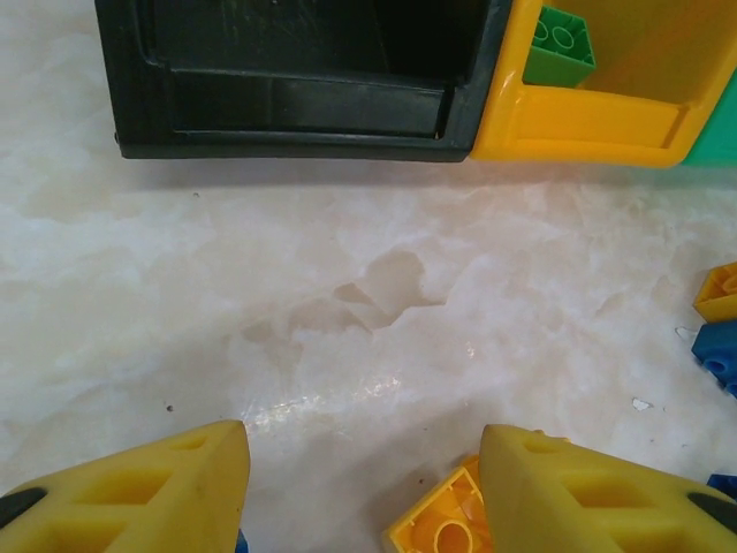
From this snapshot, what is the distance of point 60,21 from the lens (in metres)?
0.17

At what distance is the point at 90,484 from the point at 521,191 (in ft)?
0.67

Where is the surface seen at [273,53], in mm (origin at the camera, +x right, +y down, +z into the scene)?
(-37, -95, 189)

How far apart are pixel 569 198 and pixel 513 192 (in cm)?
3.4

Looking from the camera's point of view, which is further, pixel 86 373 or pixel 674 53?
pixel 674 53

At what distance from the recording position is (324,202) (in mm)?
180

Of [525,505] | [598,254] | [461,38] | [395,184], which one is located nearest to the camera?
[525,505]

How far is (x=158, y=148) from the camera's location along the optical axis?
133 mm

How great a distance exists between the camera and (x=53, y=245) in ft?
0.47

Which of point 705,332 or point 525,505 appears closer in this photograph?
point 525,505

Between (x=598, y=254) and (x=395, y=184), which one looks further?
(x=598, y=254)

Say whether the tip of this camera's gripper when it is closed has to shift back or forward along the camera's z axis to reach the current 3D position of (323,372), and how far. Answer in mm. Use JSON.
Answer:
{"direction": "forward", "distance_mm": 66}

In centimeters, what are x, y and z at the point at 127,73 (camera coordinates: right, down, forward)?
(-6.2, -5.5, 11.9)

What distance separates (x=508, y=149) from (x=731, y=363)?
0.15 meters

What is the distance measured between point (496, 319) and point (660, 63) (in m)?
0.15

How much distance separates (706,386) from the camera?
0.718 ft

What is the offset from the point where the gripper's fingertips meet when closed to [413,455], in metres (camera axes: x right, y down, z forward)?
(0.018, 0.028, 0.067)

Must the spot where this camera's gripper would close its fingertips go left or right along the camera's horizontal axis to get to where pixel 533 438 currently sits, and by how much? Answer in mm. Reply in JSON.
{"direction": "right", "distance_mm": 31}

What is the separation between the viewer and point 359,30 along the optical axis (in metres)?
0.21

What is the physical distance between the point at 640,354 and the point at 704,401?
0.04 m

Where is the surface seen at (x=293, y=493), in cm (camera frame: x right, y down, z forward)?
(-2.2, 6.8, 14.4)

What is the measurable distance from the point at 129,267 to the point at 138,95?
55 mm

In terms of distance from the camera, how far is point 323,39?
20.0 centimetres

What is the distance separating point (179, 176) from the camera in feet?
0.54

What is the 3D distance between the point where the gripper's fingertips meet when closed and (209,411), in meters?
0.07

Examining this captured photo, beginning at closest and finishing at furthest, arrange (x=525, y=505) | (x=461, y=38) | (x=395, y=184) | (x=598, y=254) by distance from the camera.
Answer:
(x=525, y=505), (x=461, y=38), (x=395, y=184), (x=598, y=254)

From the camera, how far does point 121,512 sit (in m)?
0.06
